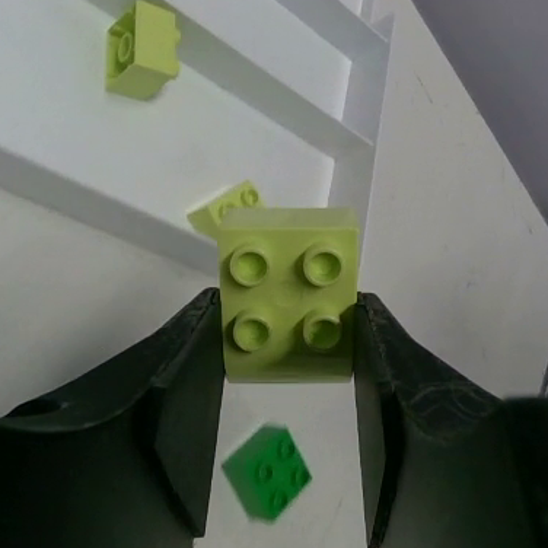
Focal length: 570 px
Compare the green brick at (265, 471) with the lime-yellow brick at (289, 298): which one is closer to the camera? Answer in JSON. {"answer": "lime-yellow brick"}
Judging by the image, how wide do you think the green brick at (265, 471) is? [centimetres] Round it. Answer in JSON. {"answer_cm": 4}
